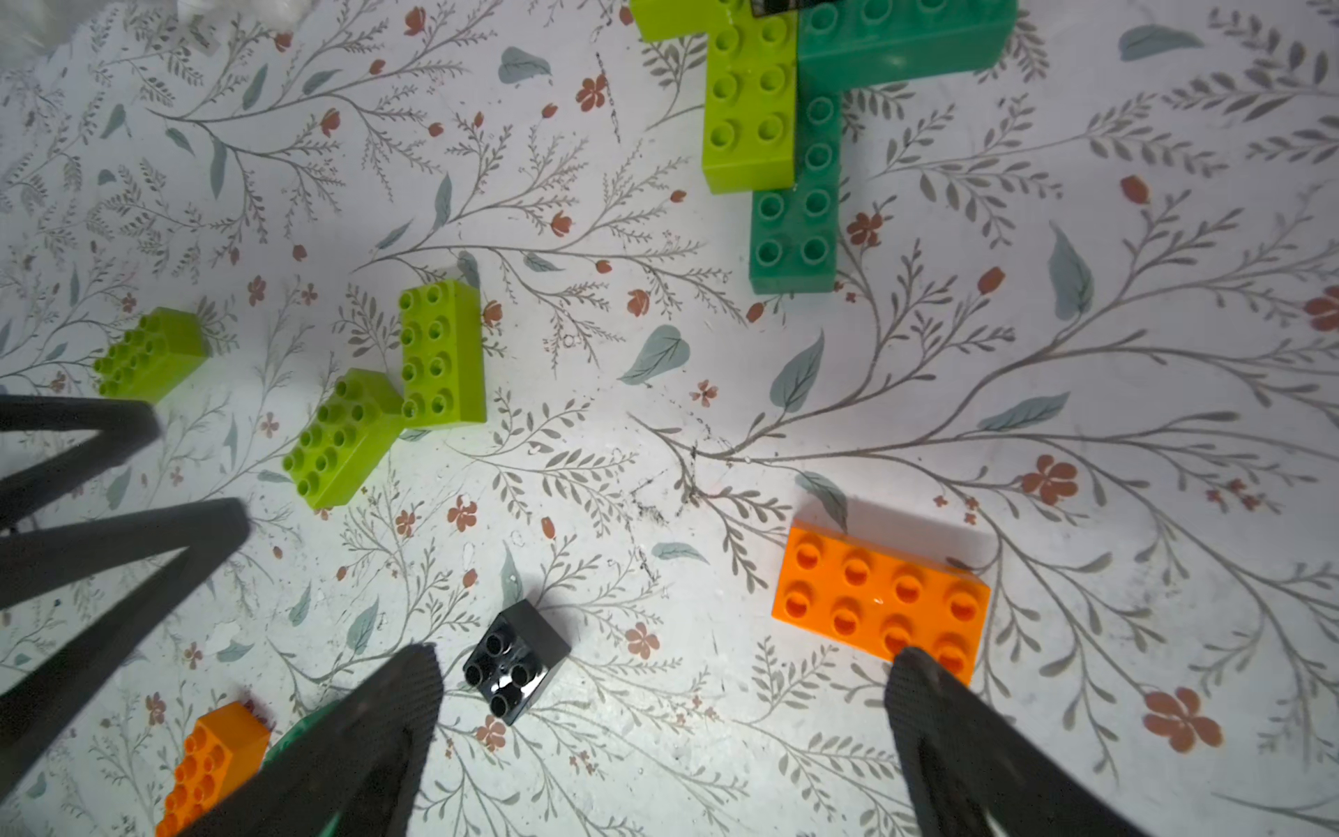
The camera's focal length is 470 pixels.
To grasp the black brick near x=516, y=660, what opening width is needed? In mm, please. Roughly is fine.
33 millimeters

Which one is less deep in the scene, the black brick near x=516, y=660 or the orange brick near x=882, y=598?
the orange brick

